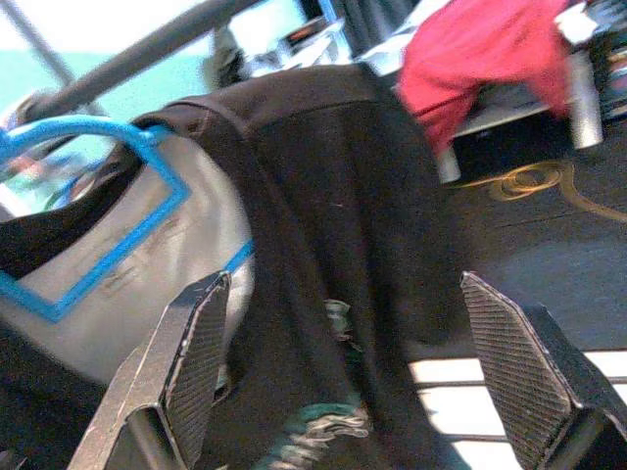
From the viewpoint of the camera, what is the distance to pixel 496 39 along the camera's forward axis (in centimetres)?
99.8

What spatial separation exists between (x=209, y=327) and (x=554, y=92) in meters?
1.115

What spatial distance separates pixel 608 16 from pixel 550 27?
114 mm

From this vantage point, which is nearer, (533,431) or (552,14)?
(533,431)

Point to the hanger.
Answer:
(147, 137)

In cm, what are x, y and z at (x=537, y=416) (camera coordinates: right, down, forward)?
(4.3, 3.6, 7.6)

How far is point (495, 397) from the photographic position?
93mm

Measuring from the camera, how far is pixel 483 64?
3.245 ft

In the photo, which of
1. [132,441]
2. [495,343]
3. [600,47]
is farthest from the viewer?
[600,47]

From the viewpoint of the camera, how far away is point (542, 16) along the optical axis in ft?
3.125

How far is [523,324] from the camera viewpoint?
0.083 m

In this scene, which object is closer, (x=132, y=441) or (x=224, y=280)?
(x=132, y=441)

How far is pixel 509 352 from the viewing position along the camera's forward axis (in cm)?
8.6

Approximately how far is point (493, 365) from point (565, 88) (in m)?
1.097

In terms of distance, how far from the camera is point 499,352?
0.297ft

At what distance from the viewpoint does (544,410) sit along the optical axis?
0.074m

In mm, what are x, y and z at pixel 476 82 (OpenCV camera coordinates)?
(406, -368, 987)
